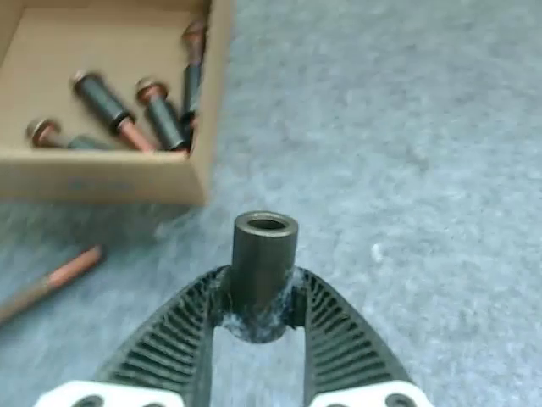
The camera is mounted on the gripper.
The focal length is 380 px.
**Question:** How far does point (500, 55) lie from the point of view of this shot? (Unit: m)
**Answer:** 0.255 meters

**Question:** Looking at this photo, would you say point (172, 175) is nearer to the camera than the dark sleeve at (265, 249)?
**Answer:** No

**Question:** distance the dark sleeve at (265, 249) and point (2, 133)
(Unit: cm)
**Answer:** 21.8 centimeters

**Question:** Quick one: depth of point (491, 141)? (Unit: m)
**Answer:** 0.231 meters

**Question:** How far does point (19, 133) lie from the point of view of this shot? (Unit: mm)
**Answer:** 234 millimeters

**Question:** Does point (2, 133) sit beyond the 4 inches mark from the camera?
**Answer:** Yes

